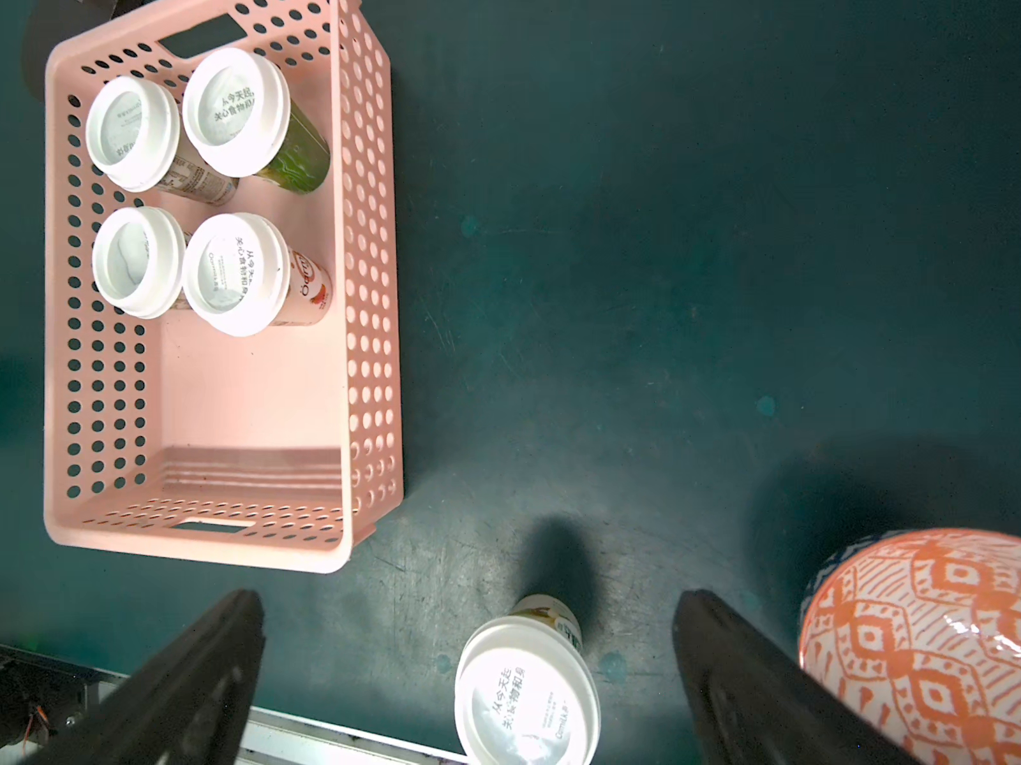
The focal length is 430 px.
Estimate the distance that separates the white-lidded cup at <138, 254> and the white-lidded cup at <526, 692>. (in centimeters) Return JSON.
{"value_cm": 36}
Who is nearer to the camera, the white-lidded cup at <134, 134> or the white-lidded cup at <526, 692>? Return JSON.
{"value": "white-lidded cup at <526, 692>"}
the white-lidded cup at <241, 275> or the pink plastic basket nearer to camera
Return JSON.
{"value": "white-lidded cup"}
